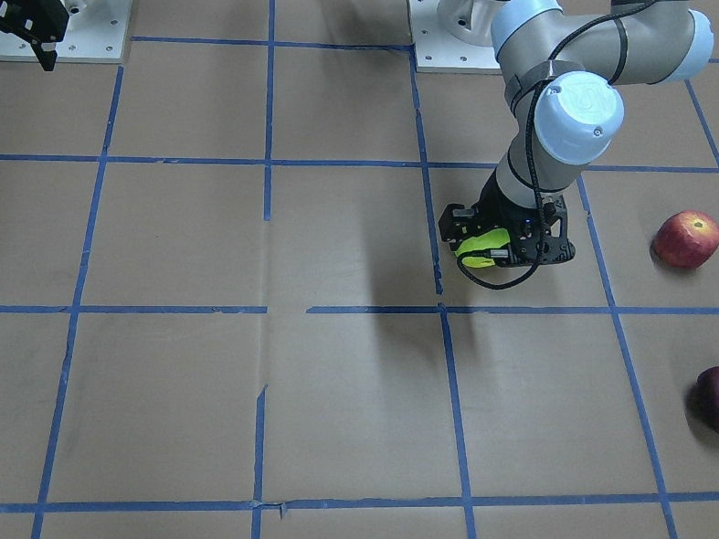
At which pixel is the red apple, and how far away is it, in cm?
(683, 239), 87.0 cm
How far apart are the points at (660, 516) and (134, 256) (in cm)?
73.4
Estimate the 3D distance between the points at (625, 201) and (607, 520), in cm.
45.5
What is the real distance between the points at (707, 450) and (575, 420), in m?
0.166
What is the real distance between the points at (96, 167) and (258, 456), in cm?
48.2
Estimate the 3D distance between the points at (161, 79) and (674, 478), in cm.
91.5
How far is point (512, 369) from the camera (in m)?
0.829
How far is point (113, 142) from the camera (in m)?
0.980
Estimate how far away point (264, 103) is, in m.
1.026
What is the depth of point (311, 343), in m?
0.832
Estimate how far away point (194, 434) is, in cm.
76.9
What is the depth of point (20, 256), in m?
0.875
